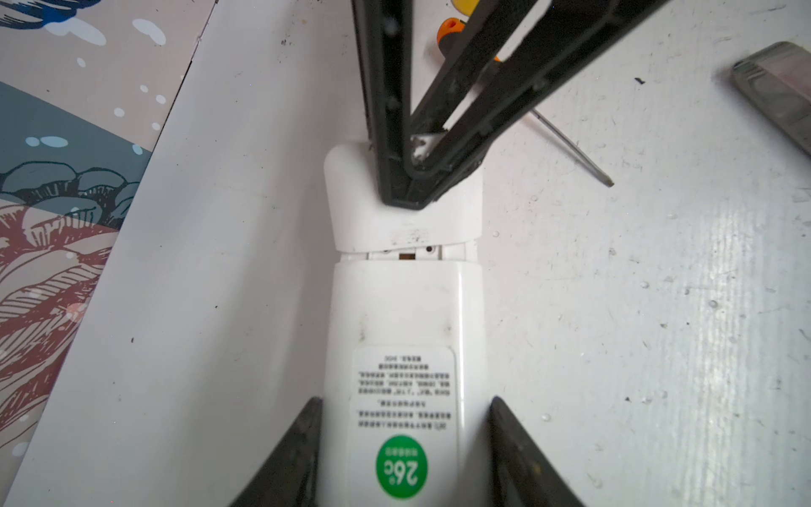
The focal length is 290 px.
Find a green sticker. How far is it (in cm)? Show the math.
Location: (401, 456)
Edges: (376, 466), (427, 466)
Span in the image = 427 - 376 = 51 px
True span ≈ 1.4 cm
Distance from the camera = focal length · true span / span in the image = 290 · 1.4 / 51 = 8.0 cm
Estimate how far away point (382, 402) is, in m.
0.084
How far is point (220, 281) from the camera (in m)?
0.230
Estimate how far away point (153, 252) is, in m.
0.257
